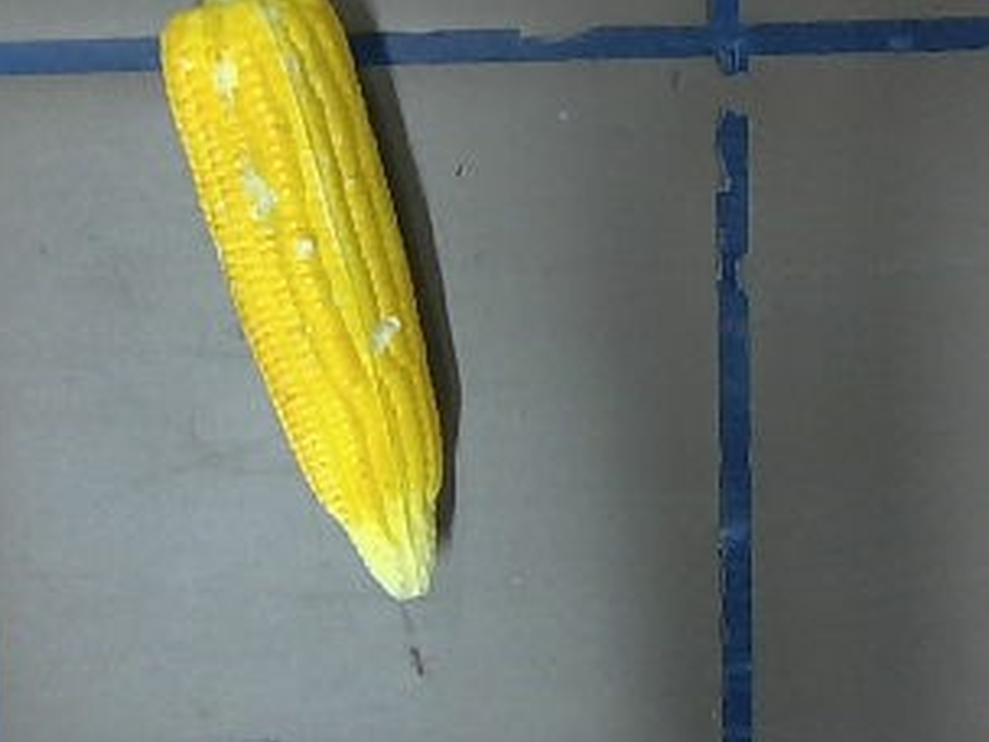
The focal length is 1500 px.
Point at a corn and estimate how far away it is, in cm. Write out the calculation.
Position in the image: (271, 122)
Edge pixels: (239, 316), (405, 268)
Size in the image = sqrt((405 - 239)^2 + (316 - 268)^2) = 173 px
Physical size: about 4.8 cm
Distance = focal length * physical size / size in the image = 1500 * 4.8 / 173 = 41.6 cm
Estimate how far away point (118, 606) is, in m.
0.474
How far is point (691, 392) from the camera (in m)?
0.473
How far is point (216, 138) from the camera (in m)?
0.405
